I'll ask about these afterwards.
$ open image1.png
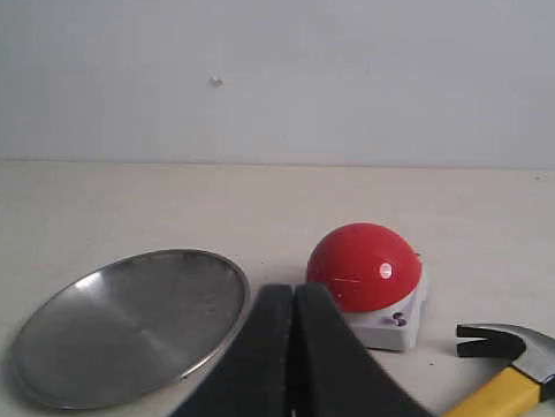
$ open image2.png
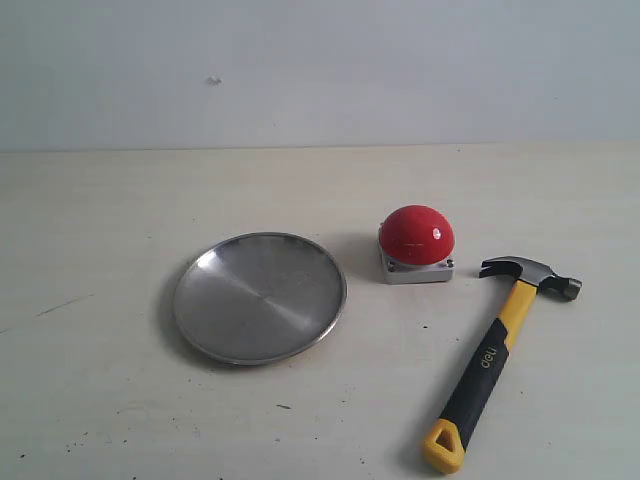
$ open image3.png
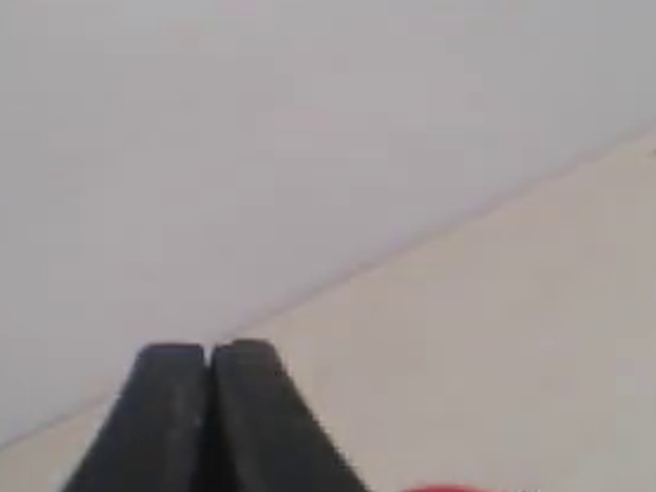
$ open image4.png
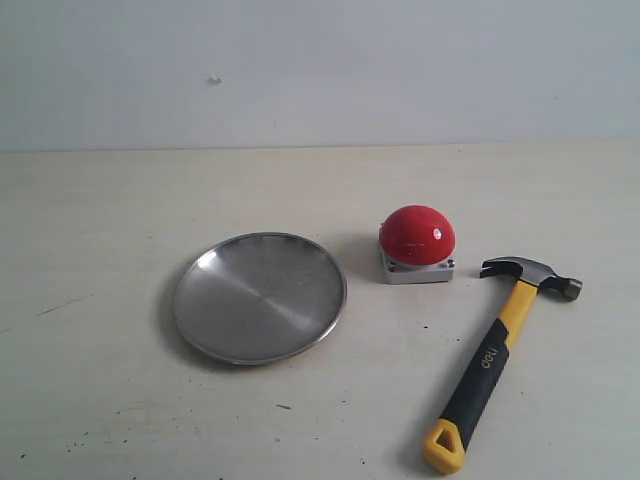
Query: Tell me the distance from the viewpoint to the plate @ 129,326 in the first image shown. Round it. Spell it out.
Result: Forty-nine centimetres.
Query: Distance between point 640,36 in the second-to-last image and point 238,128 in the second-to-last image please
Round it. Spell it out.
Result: Twenty-two centimetres.
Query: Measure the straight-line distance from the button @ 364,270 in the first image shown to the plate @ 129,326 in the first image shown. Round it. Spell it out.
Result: Twenty-one centimetres.
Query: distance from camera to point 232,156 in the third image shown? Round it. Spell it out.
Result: Sixty-seven centimetres.
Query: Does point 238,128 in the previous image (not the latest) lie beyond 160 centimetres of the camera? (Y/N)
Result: N.
